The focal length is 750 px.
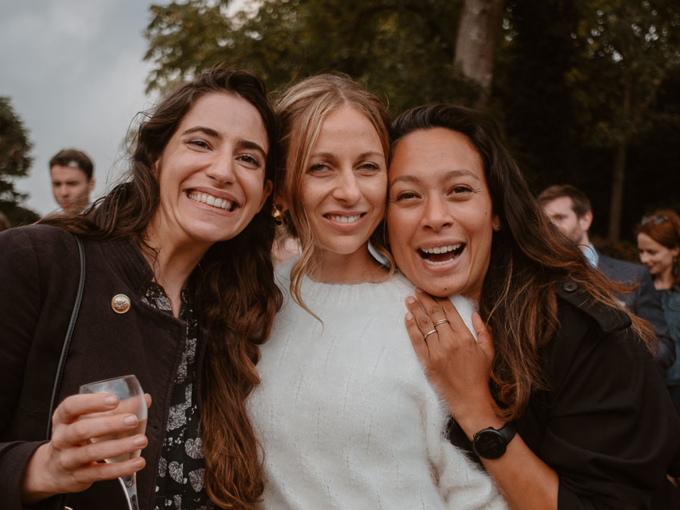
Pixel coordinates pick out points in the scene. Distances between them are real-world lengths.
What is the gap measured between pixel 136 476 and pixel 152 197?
0.80 m

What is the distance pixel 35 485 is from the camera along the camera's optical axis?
1490mm

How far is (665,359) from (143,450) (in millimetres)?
4493

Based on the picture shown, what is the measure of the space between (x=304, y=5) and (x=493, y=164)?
36.8 feet

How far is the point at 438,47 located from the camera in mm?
13618

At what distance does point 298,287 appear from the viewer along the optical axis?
2.36m

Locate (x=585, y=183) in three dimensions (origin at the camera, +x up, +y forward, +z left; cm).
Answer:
(192, 2104, -665)

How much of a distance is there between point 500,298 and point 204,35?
1215 cm

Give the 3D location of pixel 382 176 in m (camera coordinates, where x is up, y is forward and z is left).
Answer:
(0.24, 2.33, -0.13)

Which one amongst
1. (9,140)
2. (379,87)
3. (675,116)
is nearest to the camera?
(379,87)

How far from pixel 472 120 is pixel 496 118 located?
13513mm

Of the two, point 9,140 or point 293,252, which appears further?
point 9,140

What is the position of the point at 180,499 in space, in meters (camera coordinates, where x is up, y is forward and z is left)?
(-0.64, 1.90, 0.41)

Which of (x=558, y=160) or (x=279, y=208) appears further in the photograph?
(x=558, y=160)

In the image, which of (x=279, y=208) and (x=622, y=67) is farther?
(x=622, y=67)

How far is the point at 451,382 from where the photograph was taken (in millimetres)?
2067

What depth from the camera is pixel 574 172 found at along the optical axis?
58.4ft

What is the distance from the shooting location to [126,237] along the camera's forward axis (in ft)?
6.63

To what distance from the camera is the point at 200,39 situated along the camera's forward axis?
13.5 meters

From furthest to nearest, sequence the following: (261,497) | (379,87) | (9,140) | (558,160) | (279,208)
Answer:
(9,140)
(558,160)
(379,87)
(279,208)
(261,497)

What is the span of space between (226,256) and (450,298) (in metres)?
0.70

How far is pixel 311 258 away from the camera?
2457mm

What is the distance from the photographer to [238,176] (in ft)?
6.95
